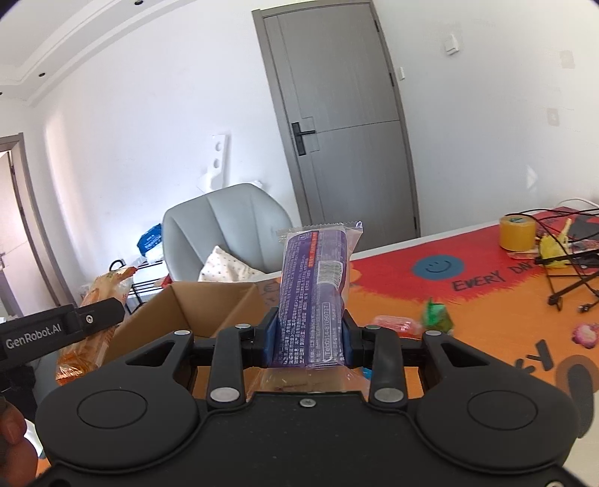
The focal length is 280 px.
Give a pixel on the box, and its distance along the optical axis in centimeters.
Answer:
(194, 303), 36.6 centimeters

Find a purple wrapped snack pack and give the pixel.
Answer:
(314, 292)

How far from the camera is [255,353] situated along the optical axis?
9.1 cm

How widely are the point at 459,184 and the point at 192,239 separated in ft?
4.106

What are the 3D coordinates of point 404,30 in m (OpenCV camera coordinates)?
(0.567, -1.266, 1.205)

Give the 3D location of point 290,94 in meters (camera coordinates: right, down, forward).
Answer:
(-0.114, -1.009, 1.662)

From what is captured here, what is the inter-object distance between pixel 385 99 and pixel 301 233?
189.1 centimetres

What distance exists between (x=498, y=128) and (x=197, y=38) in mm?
1947

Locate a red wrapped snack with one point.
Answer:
(391, 322)

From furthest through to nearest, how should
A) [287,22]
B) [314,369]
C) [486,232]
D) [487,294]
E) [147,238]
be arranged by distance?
[147,238] → [287,22] → [486,232] → [487,294] → [314,369]

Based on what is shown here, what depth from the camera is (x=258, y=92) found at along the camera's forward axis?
164.8 centimetres

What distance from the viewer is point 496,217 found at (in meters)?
0.994

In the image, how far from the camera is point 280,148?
1.787 m

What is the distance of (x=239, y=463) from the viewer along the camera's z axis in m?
0.037

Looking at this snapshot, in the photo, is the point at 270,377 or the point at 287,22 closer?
the point at 270,377

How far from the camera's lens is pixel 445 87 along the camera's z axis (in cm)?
107.7

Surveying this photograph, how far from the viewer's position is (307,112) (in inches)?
67.29

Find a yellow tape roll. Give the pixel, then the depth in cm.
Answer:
[518, 232], 39.7 cm

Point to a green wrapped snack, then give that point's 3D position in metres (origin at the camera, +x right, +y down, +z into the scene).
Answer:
(435, 316), at (0.141, 0.077, 0.279)

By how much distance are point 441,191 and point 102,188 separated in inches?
98.31

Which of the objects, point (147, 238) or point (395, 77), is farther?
point (147, 238)

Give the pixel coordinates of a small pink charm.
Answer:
(586, 333)

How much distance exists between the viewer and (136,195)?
72.70 inches
